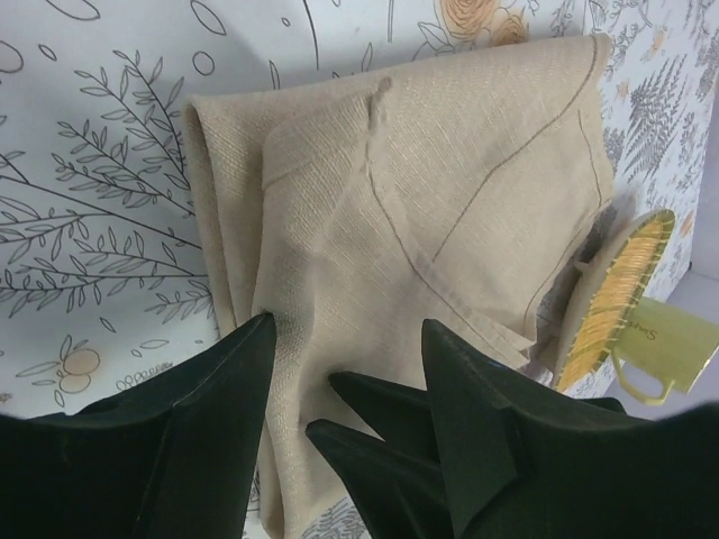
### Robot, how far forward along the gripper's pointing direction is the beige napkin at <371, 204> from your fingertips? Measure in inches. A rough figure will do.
2 inches ahead.

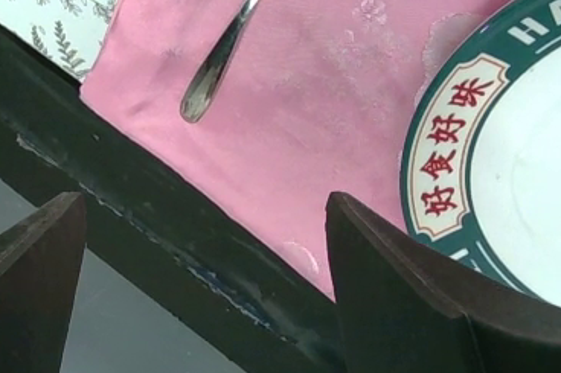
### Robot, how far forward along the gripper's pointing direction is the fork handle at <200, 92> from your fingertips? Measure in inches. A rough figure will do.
5 inches ahead.

